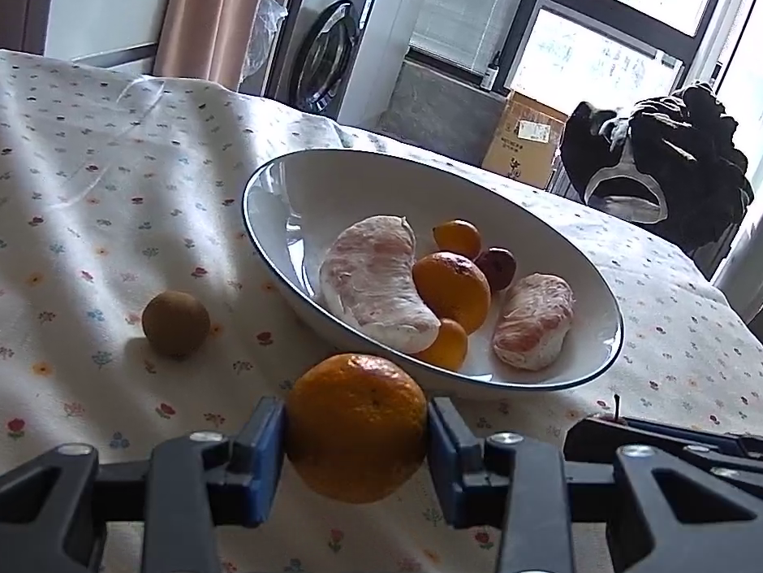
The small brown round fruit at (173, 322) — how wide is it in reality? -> About 3 centimetres.
